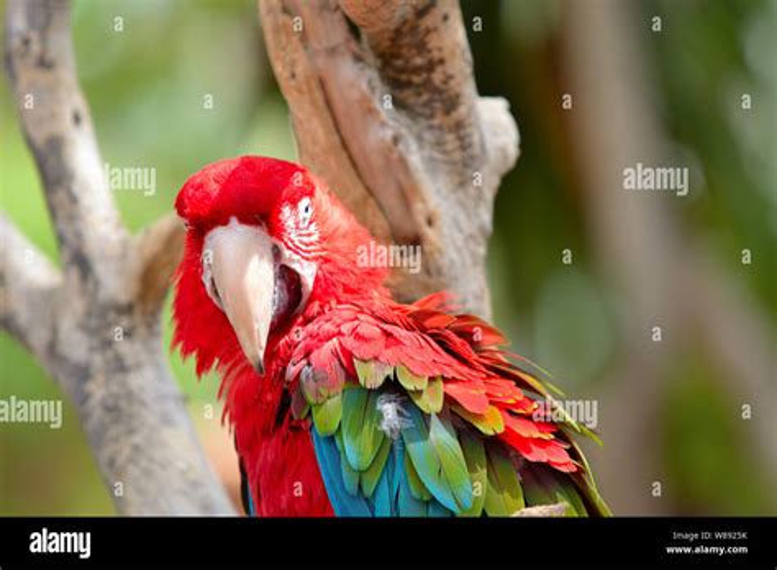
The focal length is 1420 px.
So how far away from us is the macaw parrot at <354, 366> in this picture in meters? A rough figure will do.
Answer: 0.78 meters
